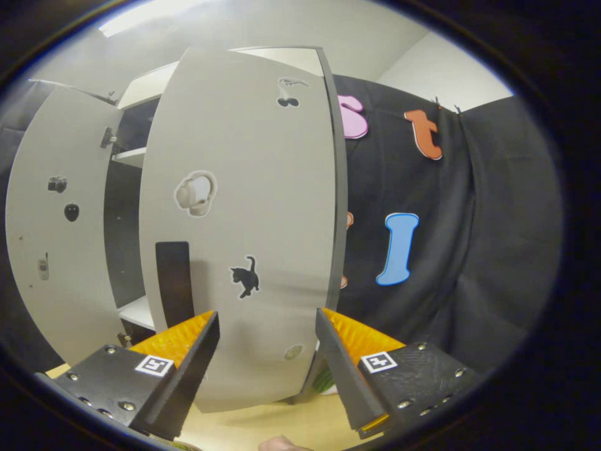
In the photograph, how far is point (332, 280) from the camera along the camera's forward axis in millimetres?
294

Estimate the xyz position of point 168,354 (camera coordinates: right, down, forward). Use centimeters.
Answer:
(-6.6, 7.8, 6.8)

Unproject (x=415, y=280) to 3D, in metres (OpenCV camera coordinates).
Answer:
(0.508, 0.260, 0.743)

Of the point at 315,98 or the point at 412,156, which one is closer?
the point at 315,98

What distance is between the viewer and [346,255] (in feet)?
2.295

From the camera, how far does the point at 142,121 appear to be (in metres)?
0.371

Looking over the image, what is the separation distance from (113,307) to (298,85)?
2.161 feet

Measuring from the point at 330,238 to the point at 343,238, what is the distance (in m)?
0.024

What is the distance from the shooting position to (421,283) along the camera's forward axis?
2.455 ft

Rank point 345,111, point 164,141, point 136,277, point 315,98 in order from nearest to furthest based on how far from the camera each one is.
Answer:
point 164,141, point 315,98, point 136,277, point 345,111

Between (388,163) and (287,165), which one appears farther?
(388,163)

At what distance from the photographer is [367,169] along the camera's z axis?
26.49 inches

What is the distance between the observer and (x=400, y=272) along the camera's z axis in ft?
2.398

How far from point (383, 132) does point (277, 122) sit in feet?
2.018

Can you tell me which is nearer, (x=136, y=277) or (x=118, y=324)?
(x=118, y=324)

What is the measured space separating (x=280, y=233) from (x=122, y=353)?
0.743 ft

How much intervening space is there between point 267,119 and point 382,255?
2.170 ft

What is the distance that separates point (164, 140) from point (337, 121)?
261 millimetres

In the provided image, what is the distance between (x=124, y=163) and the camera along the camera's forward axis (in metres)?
0.339

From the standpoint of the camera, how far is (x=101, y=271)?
27.0cm

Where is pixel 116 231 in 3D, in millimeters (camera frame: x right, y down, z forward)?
(-440, 13, 334)

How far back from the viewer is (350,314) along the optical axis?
733 mm

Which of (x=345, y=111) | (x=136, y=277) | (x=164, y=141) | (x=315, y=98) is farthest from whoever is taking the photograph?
(x=345, y=111)
